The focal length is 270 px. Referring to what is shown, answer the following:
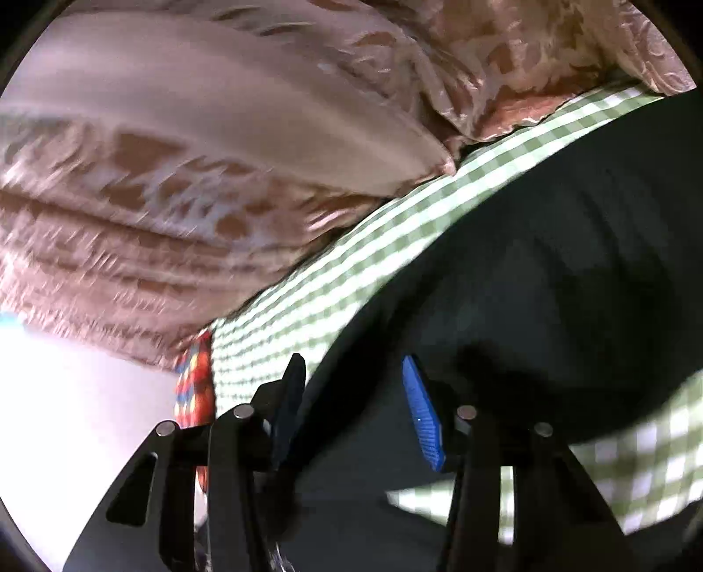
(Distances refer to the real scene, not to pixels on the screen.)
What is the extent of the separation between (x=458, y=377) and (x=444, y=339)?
0.091 ft

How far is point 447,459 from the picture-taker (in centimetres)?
6.2

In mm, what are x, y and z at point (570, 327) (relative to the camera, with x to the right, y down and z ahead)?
(116, 17, 107)

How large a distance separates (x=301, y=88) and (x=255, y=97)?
2.8 cm

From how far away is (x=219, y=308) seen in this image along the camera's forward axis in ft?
1.59

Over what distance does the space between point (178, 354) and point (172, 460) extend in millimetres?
963

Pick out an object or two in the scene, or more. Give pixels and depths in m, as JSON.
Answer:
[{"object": "black pants", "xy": [548, 264], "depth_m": 0.121}]

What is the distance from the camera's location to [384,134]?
0.18 m

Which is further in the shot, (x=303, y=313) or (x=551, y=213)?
(x=303, y=313)

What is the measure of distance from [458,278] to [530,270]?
0.05m

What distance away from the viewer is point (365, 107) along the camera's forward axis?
150 mm

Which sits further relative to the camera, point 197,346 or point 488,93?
point 197,346

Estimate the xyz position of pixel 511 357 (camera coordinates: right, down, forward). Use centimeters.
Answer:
(9.2, 3.6, 13.2)

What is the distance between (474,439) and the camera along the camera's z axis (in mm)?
63

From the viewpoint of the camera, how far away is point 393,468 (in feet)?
0.55

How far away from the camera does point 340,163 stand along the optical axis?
0.20 meters

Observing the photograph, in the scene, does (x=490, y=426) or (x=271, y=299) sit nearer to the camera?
(x=490, y=426)

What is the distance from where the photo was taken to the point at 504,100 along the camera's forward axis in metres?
0.15
